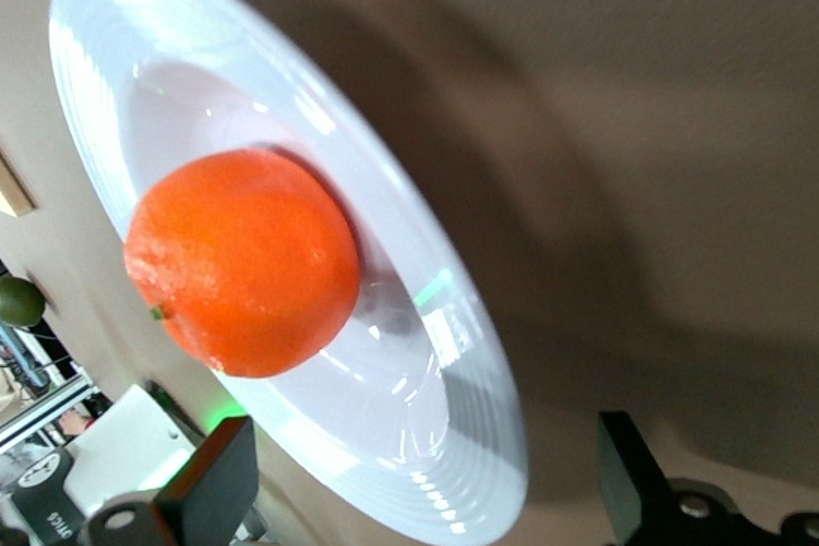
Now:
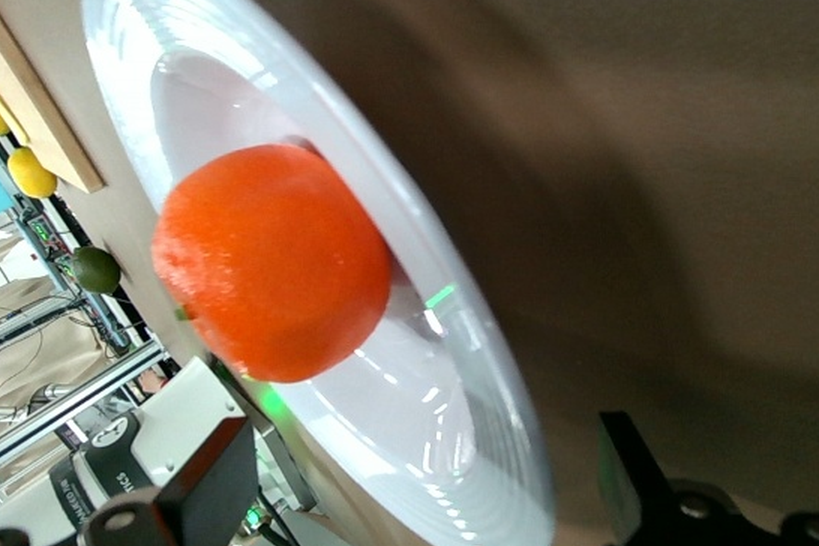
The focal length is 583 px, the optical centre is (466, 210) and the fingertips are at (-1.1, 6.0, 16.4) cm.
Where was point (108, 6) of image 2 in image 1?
[82, 17]
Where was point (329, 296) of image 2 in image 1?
[306, 291]
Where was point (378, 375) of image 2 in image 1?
[344, 374]
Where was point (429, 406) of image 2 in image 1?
[399, 396]
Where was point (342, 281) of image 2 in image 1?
[318, 277]
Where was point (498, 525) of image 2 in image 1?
[472, 498]
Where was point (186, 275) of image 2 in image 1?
[166, 272]
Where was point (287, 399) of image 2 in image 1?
[249, 409]
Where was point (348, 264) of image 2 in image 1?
[324, 261]
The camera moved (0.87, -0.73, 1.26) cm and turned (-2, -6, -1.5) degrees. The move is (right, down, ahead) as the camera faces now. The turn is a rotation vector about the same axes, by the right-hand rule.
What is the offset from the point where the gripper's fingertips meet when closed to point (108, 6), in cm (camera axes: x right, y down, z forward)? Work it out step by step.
Same point in image 1: (82, 17)
Lens distortion: small
Without the rotation = (82, 17) rotated by (2, 6, 1.5) degrees = (165, -2)
Parallax in x = 165 - 108 = 57 px
Pixels from centre = 165 - 466 = -301 px
Depth = (focal length · move right - pixels from centre · move ahead) / parallax = (583 · 0.87 - (-301) · 1.26) / 57 = (507.21 - (-379.26)) / 57 = 886.47 / 57 = 15.6 cm
Right of the camera ≈ -9.8 cm
Down from the camera ≈ -5.5 cm
Offset = (right, down, depth) - fingertips = (-9.8, -5.5, 15.6) - (-1.1, 6.0, 16.4) = (-8.7, -11.5, -0.8) cm
Would closing now pinch that exact spot? no
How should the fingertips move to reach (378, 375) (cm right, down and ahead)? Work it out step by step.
Same point in image 1: (344, 374)
Lens distortion: small
Without the rotation = (344, 374) rotated by (2, 6, 1.5) degrees = (404, 347)
Parallax in y = 347 - 375 = -28 px
Pixels from centre = 347 - 210 = 137 px
Depth = (focal length · move down - pixels from centre · move ahead) / parallax = (583 · (-0.73) - 137 · 1.26) / (-28) = (-425.59 - 172.62) / (-28) = -598.21 / (-28) = 21.4 cm
Right of the camera = (x - centre x) · depth / focal length = (378 - 466) · 21.4 / 583 = -3.2 cm
Down from the camera = (y - centre y) · depth / focal length = (375 - 210) · 21.4 / 583 = 6.1 cm
Offset = (right, down, depth) - fingertips = (-3.2, 6.1, 21.4) - (-1.1, 6.0, 16.4) = (-2.1, 0.1, 5.0) cm
Would closing now pinch that exact spot? no
